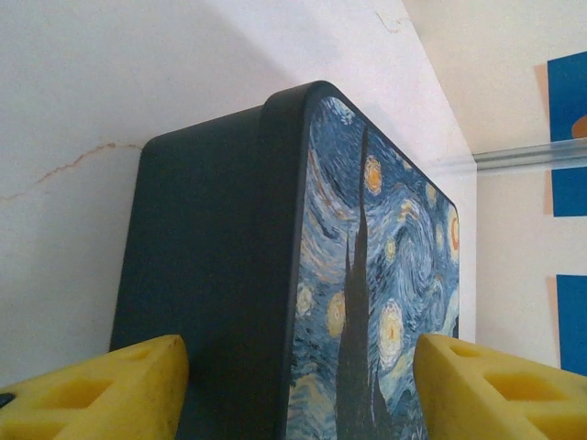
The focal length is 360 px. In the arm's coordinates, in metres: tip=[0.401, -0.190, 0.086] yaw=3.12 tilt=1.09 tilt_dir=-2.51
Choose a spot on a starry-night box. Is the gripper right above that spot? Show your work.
Starry-night box: pixel (367, 276)
Spot straight below the gripper: (300, 353)
Error right in the image ≈ 0.030 m
Error up in the image ≈ 0.019 m
Image right, in the arm's axes = (cos(yaw), sin(yaw)) = (cos(3.12), sin(3.12)) = (-1.000, 0.022)
Image up, in the arm's axes = (-sin(yaw), cos(yaw)) = (-0.022, -1.000)
Move = error right × image right + error up × image up = 0.030 × (-1.000, 0.022) + 0.019 × (-0.022, -1.000) = (-0.030, -0.018) m
New position = tip + move = (0.401, -0.190) + (-0.030, -0.018) = (0.371, -0.208) m
Length of the move = √((-0.030)² + (-0.018)²) = 0.035 m
Lined up (within 0.02 m)? 0.035 ≥ 0.02, so no
